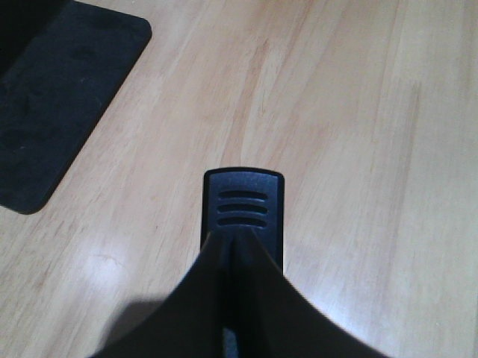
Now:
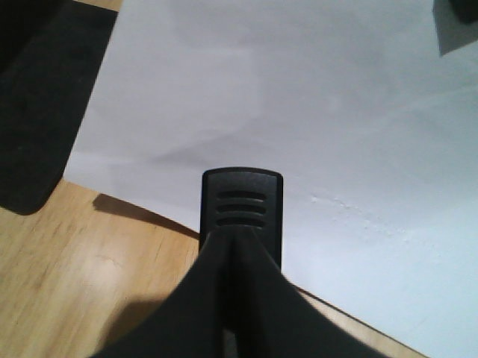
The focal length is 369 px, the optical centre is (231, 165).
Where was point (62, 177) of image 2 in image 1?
[63, 178]
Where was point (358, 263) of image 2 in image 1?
[358, 263]
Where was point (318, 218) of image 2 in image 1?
[319, 218]
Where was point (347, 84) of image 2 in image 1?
[348, 85]
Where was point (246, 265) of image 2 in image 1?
on the gripper
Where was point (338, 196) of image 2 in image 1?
[339, 196]
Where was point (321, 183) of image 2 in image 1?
[322, 184]
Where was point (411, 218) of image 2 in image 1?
[412, 219]
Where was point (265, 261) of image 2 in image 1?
on the gripper
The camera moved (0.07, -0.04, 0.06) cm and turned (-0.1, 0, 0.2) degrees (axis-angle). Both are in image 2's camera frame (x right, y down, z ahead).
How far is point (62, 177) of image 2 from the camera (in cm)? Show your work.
In image 1: (63, 178)
Lens distortion: small
Without the rotation = (63, 178) rotated by (0.1, 0, -0.2) degrees = (63, 178)
Disparity in x = 63 - 62 = 1 px, too small to triangulate
Depth by eye ≈ 24.0 cm
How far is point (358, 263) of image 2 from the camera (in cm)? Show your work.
In image 1: (358, 263)
Lens distortion: small
Without the rotation = (358, 263) rotated by (0.1, 0, -0.2) degrees = (358, 262)
Disparity in y = 262 - 263 = -1 px, too small to triangulate
Depth by eye ≈ 21.9 cm
